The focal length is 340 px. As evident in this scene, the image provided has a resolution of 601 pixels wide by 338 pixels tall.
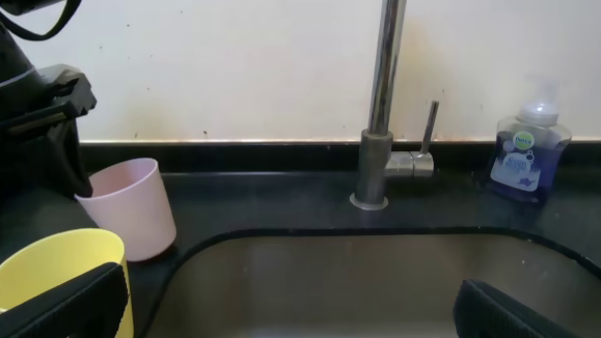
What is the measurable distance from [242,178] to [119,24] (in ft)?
0.838

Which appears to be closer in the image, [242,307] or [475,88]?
[242,307]

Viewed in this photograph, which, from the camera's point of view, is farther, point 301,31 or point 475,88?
point 475,88

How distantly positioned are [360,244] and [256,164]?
19.5 cm

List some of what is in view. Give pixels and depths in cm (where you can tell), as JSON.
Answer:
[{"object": "steel sink", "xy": [376, 281], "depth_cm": 41.9}, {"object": "yellow cup", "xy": [53, 281]}, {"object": "pink cup", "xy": [129, 208], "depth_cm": 28.7}, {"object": "soap bottle", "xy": [527, 150], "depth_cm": 43.5}, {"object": "faucet", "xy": [385, 94], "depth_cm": 38.0}]

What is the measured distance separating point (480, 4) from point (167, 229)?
18.57 inches

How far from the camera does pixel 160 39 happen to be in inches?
17.07

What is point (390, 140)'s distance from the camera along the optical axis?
39.7 cm

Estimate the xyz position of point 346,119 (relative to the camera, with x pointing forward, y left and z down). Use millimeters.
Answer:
(495, -65, -71)

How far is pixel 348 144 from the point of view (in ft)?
1.638

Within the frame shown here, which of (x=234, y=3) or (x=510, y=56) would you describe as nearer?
(x=234, y=3)

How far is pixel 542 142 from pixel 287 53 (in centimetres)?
34.1

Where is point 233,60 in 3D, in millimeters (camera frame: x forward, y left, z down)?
(451, 90, -145)

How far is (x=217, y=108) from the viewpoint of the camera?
47.6 centimetres

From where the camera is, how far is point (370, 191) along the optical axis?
42.2cm

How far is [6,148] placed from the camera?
230 mm

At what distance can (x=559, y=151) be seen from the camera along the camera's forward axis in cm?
43.6

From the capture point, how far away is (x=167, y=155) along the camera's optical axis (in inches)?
19.17
